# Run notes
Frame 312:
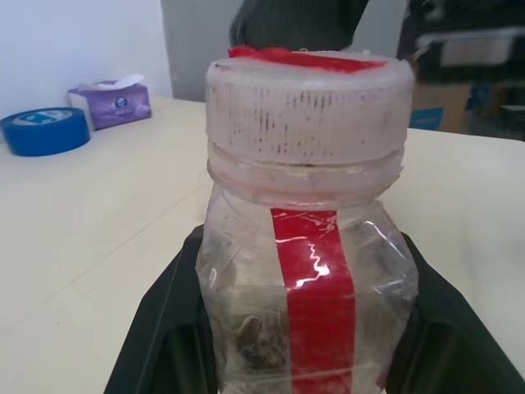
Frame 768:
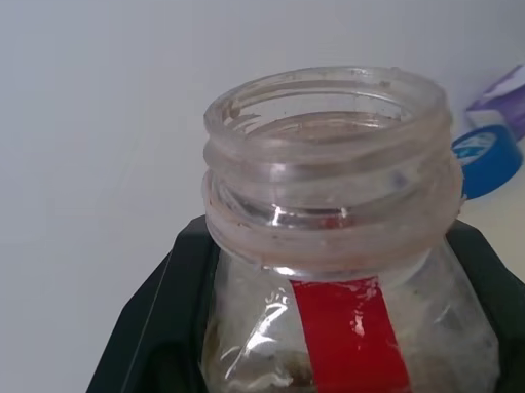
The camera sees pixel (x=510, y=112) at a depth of 55.3 centimetres.
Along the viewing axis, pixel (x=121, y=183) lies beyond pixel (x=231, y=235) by 43.5 centimetres.
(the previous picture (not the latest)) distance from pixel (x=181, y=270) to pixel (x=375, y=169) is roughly 4.4 centimetres
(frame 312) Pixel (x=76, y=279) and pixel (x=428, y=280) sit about 27.6 centimetres from each other.
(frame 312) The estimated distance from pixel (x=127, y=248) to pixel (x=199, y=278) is 26.0 centimetres.
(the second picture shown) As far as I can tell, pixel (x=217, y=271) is 7.1 centimetres from the camera.
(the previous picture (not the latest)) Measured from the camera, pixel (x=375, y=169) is 5.9 centimetres away.
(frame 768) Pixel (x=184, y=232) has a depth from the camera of 7.6 centimetres.
